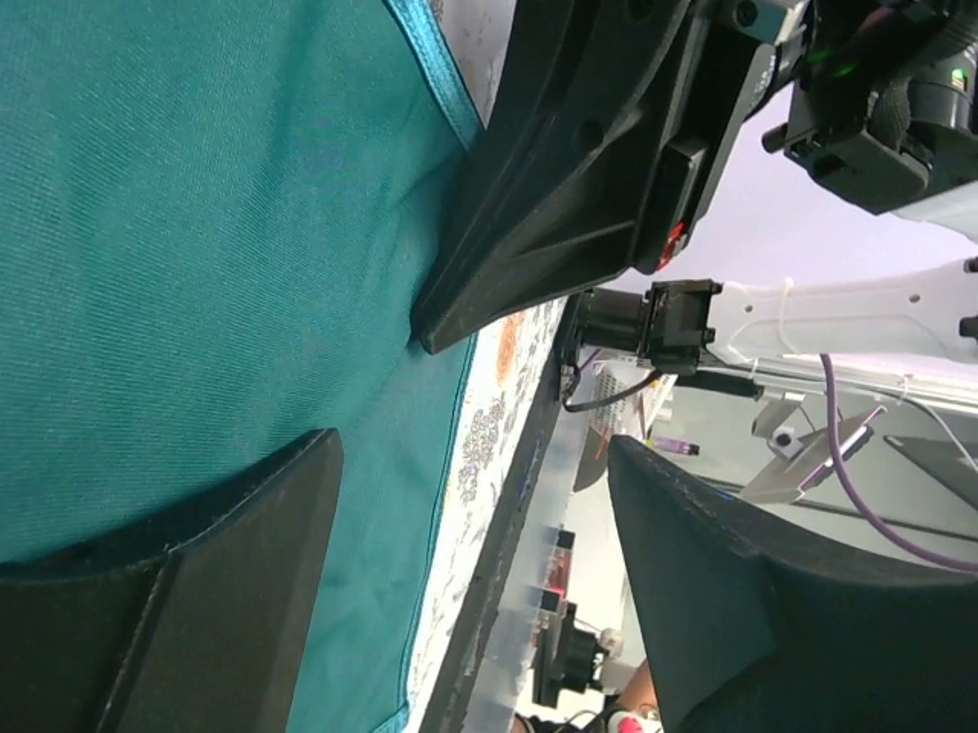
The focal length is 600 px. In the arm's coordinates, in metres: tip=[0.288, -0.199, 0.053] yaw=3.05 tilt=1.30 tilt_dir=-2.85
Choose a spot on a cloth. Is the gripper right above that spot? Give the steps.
Cloth: at (229, 171)
Going straight down, the gripper lands at: (337, 419)
Error right in the image ≈ -0.026 m
Error up in the image ≈ 0.068 m
Image right, in the arm's axes = (cos(yaw), sin(yaw)) = (cos(3.05), sin(3.05)) = (-0.996, 0.091)
Image up, in the arm's axes = (-sin(yaw), cos(yaw)) = (-0.091, -0.996)
Move = error right * image right + error up * image up = -0.026 * (-0.996, 0.091) + 0.068 * (-0.091, -0.996) = (0.020, -0.070) m
Goal = tip + move = (0.288, -0.199) + (0.020, -0.070) = (0.308, -0.269) m
Length of the move = sqrt(0.020^2 + (-0.070)^2) = 0.073 m
Lined up (within 0.02 m)? 0.073 >= 0.02, so no
